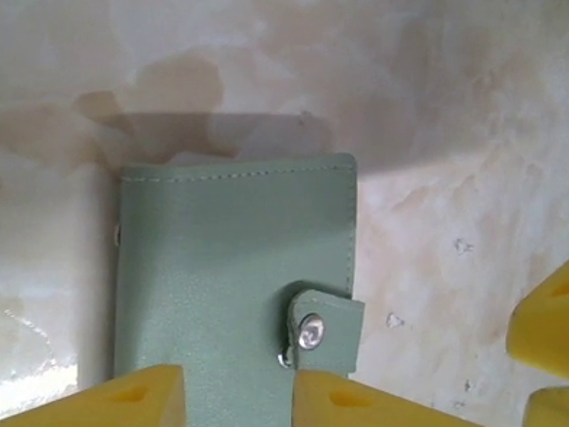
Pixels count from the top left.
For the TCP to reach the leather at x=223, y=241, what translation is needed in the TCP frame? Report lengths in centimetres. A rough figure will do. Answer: left by 0 cm, then up by 0 cm, then forward by 5 cm
